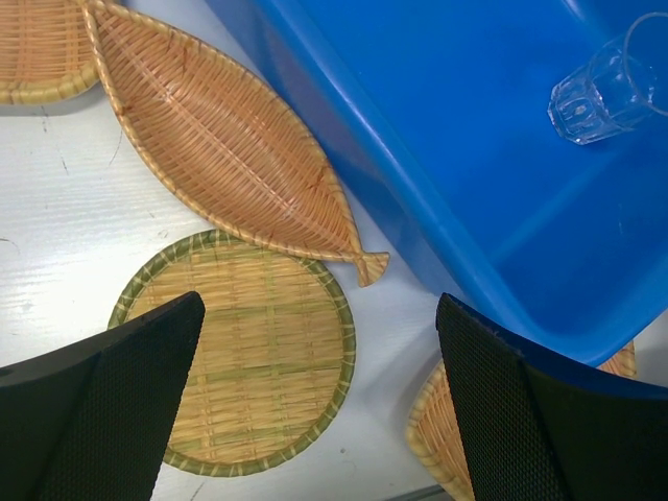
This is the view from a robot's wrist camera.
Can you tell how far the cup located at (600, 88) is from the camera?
About 34.0 cm
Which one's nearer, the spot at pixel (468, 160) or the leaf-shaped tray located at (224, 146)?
The leaf-shaped tray located at (224, 146)
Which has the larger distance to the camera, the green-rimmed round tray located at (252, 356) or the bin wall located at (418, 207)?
The green-rimmed round tray
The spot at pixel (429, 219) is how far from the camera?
About 20.5 cm
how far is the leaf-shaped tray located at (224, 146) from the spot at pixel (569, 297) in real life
About 26.7 cm
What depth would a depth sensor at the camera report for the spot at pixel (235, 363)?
About 30.5 cm
